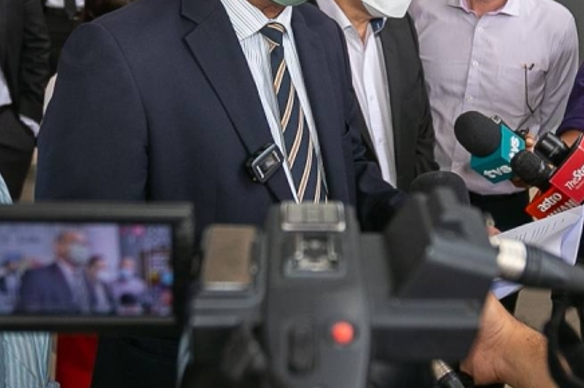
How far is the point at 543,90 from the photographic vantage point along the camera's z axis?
2.41 m

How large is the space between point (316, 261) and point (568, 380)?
0.24m

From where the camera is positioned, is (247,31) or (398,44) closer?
(247,31)

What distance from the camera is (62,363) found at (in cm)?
159

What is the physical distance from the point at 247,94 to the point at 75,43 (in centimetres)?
29

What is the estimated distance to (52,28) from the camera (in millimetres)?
4029

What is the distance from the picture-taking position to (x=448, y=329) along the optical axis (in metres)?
0.53

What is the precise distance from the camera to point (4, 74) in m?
2.79

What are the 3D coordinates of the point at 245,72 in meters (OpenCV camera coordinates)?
(-0.08, -0.20, 1.36)

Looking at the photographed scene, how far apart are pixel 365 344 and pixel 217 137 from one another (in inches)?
34.3

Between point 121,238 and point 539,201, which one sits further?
point 539,201

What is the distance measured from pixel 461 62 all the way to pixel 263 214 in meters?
1.22

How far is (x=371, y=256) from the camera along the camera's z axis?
57 centimetres

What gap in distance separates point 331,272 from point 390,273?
0.17ft

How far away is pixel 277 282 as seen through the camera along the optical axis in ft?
1.68

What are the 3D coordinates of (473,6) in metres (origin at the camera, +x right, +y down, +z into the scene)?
(0.52, -0.54, 2.41)

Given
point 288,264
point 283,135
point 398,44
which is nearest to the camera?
point 288,264

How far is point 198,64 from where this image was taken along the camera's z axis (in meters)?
1.32

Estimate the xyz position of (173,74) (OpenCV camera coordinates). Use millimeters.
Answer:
(-189, -190, 1298)

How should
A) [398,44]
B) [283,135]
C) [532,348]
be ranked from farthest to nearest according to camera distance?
[398,44]
[283,135]
[532,348]

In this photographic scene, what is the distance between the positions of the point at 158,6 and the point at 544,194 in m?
0.79

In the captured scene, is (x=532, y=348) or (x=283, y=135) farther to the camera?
(x=283, y=135)

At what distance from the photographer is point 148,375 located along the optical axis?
1342 mm
